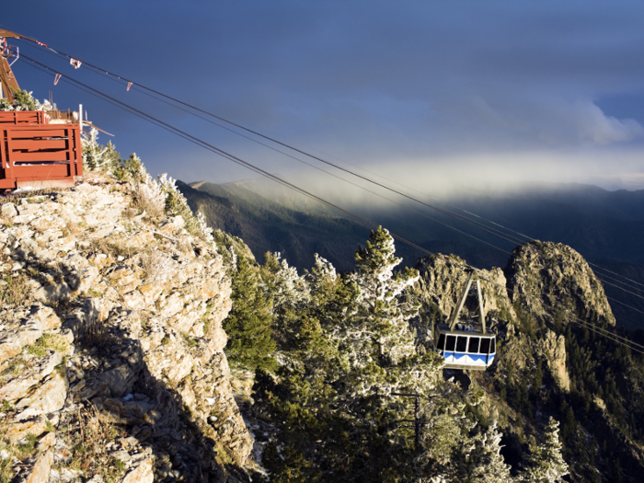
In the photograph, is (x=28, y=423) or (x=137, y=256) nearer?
(x=28, y=423)

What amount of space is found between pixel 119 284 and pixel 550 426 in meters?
34.9

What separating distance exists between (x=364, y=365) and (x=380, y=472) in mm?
3816

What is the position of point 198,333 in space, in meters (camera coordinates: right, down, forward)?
(-5.54, 4.12, 16.73)

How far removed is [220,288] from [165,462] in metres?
11.3

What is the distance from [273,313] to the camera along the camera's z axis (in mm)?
39281

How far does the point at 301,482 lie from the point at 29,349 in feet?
32.0

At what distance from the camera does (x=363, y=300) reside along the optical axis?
641 inches

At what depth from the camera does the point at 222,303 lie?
1978 cm

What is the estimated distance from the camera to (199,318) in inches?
676

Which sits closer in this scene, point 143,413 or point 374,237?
point 143,413

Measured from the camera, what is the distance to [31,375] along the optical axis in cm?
787

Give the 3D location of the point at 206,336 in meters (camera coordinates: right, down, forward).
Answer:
(-5.63, 4.62, 18.22)

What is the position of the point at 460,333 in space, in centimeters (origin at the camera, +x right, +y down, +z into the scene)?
(615, 409, 1659)

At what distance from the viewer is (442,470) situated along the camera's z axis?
14156mm

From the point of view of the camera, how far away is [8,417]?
23.2 feet

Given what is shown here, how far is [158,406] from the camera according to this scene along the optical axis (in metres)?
10.1

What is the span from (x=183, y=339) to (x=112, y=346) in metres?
5.18

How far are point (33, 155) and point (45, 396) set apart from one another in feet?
42.0

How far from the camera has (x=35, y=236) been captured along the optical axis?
42.4 feet

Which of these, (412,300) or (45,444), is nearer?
(45,444)

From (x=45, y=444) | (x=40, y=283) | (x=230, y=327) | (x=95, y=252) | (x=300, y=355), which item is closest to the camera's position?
(x=45, y=444)

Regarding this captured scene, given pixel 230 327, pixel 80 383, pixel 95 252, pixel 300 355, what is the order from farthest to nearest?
1. pixel 230 327
2. pixel 300 355
3. pixel 95 252
4. pixel 80 383
